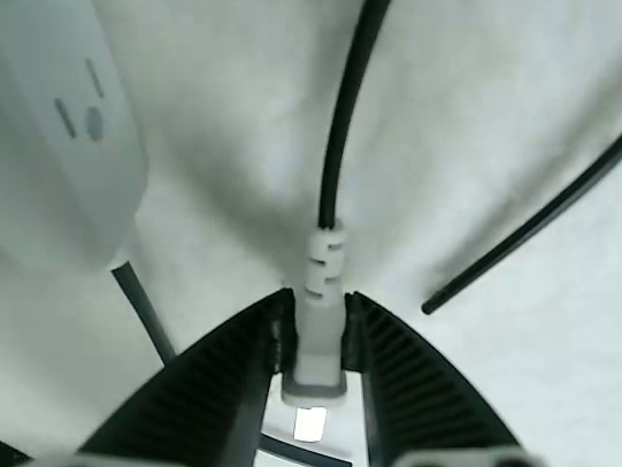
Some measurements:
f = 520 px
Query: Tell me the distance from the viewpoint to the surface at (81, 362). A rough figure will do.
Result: 0.16 m
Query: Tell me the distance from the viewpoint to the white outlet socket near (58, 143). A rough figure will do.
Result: 0.08 m
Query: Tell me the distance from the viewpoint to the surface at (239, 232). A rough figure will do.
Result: 0.12 m
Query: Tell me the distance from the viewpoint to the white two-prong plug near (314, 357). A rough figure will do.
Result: 0.11 m
